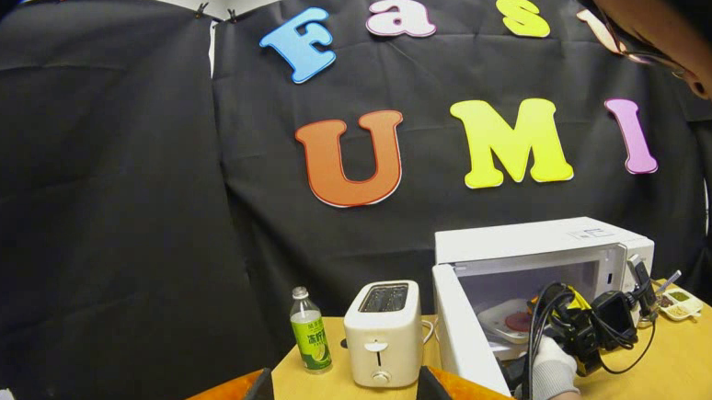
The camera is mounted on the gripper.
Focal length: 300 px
What's the depth of the point at x=536, y=65 in this frame?
Answer: Approximately 729 mm.
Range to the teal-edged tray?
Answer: No teal-edged tray in this image.
Check whether the camera can see a green bottle. Answer yes or no.
Answer: Yes.
What's nearer the camera in this picture, the point at x=477, y=121 or the white microwave?
Answer: The white microwave.
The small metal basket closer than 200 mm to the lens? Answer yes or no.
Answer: Not found.
